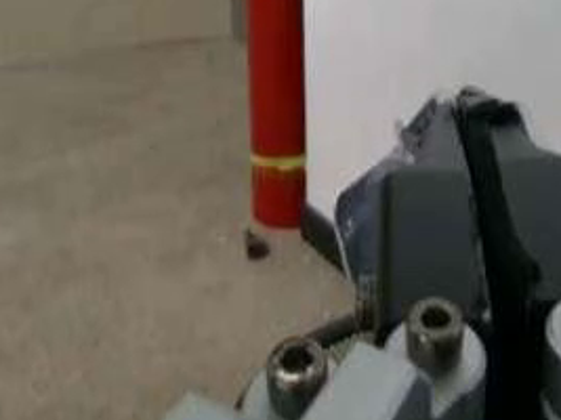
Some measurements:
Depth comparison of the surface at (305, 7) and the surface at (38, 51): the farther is the surface at (38, 51).
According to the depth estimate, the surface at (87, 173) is 1.37 m from the camera.
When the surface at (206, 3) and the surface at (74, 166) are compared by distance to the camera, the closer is the surface at (74, 166).
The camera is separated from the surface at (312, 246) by 1.09 m.
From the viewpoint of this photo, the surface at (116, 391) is 0.83 m away.
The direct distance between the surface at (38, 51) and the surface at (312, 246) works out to 1.33 m.
